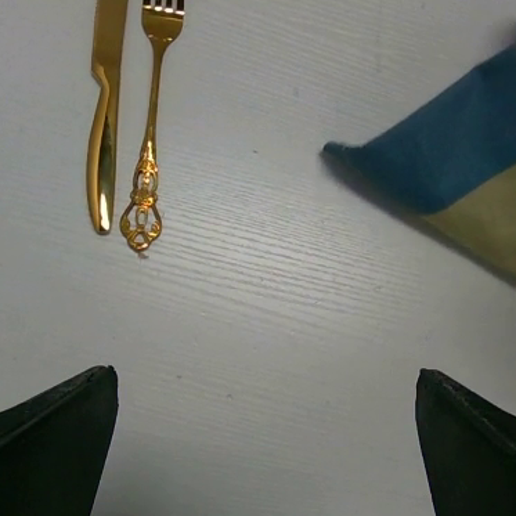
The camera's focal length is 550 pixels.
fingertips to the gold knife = 31 centimeters
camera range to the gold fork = 35 centimeters
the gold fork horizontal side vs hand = left
